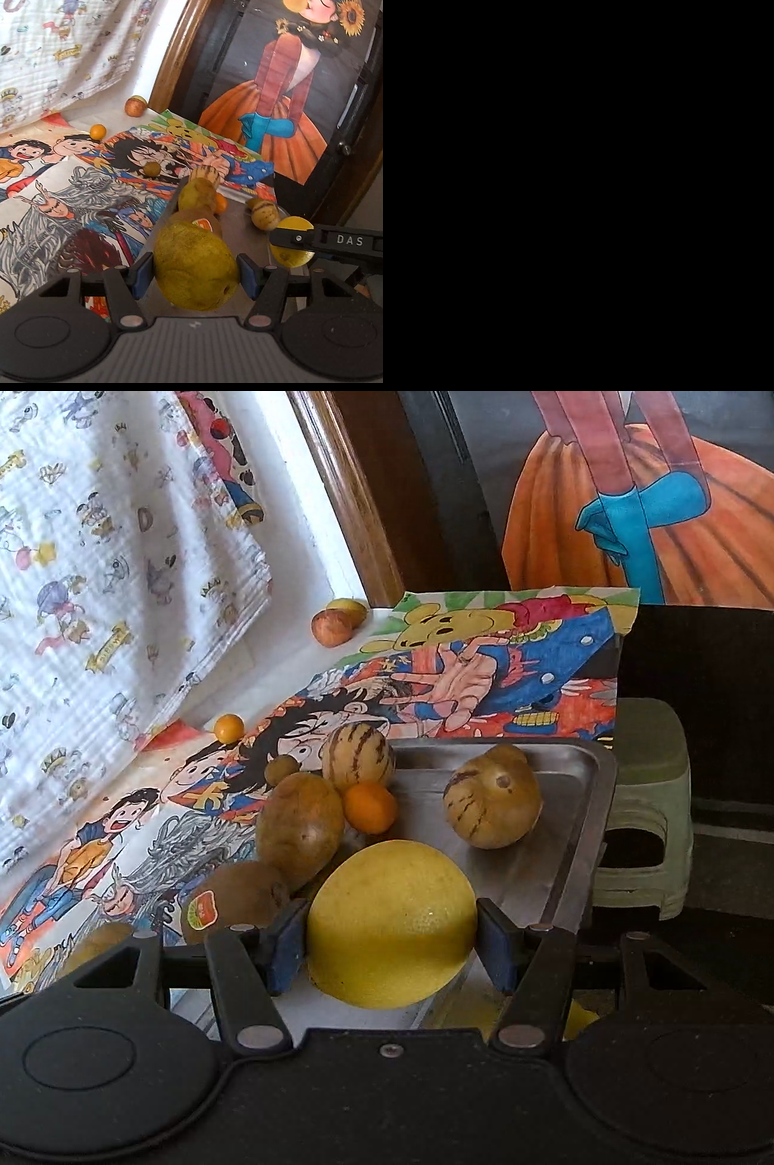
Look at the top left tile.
the surface at column 178, row 206 depth value ... 0.277 m
lens-to-greenish pear at column 193, row 265 distance ... 0.111 m
the surface at column 151, row 204 distance from the greenish pear at column 193, row 265 ... 0.178 m
foreground pick, the surface at column 207, row 97 vs the surface at column 151, row 204 ... the surface at column 151, row 204
the surface at column 335, row 158 camera range ... 0.878 m
the surface at column 141, row 351 / the surface at column 178, row 206 distance ... 0.235 m
which farther the surface at column 141, row 351 vs the surface at column 209, row 77 ... the surface at column 209, row 77
